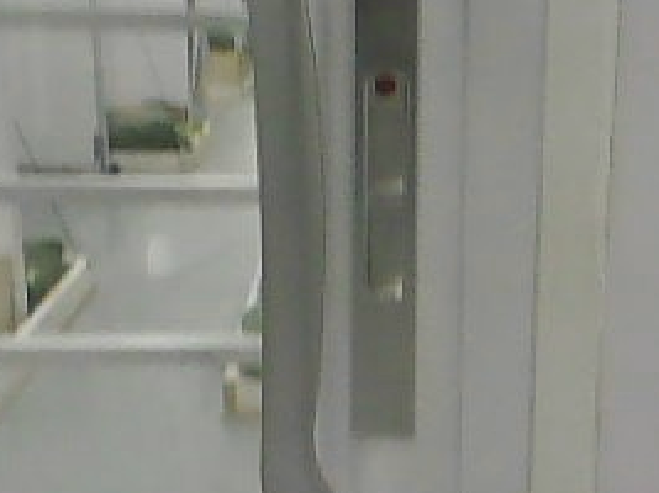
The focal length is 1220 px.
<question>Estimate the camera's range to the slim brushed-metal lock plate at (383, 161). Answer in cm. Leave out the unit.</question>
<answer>48.8</answer>
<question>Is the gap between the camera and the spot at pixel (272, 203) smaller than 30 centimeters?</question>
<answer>no</answer>
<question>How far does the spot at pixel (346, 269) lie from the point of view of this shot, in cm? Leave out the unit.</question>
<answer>49.5</answer>
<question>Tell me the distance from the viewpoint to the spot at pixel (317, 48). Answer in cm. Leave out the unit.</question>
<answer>48.2</answer>
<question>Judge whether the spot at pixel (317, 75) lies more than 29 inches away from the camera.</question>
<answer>no</answer>
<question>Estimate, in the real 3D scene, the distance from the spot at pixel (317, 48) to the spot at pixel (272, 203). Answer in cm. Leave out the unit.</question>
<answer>6.6</answer>
